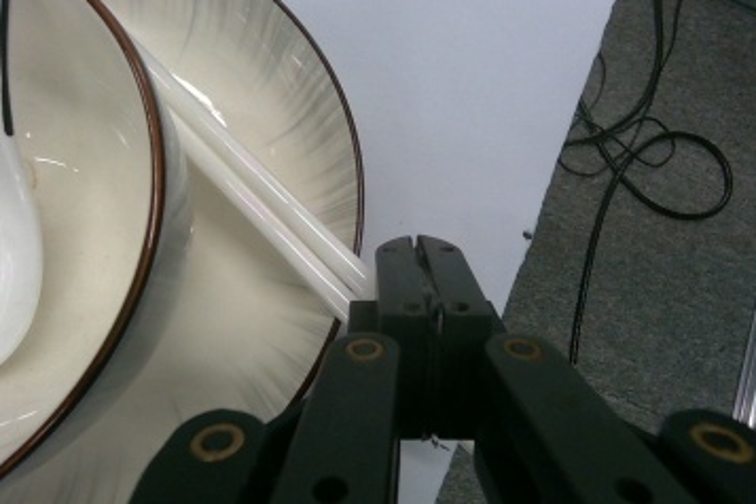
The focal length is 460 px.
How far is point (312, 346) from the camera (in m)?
0.119
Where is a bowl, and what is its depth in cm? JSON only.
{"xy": [94, 134], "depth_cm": 12.6}
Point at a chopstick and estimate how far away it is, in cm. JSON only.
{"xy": [325, 263], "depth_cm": 11.3}
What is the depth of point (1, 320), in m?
0.115
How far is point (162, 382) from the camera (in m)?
0.133
